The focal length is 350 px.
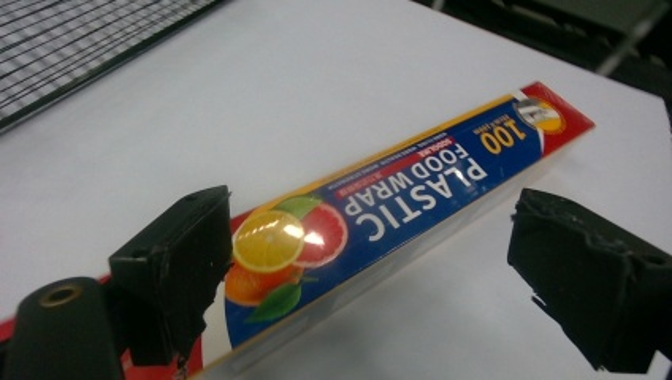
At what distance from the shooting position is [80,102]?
0.819 feet

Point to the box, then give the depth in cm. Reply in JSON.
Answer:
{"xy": [381, 214], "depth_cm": 16.6}

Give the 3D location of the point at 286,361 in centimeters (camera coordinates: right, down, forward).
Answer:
(-2.4, 8.6, 17.2)

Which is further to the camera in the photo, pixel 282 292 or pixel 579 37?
pixel 579 37

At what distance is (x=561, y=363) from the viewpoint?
0.191 m

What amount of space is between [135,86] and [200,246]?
0.805 ft

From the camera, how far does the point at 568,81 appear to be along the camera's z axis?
0.360m

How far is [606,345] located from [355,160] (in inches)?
7.88

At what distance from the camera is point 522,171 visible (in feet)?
0.653

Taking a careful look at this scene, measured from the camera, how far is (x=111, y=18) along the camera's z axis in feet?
1.021

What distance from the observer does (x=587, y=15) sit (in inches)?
57.11

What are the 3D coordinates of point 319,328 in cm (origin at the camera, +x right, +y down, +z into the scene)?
(-0.8, 7.3, 18.3)

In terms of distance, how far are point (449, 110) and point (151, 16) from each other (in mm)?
290

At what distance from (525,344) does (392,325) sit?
0.078m

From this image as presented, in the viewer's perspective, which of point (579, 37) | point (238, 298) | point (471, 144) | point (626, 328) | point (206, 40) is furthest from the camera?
point (579, 37)

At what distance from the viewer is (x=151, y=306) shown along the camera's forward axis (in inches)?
2.56

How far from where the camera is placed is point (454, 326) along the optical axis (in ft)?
0.636

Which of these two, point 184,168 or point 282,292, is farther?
point 184,168
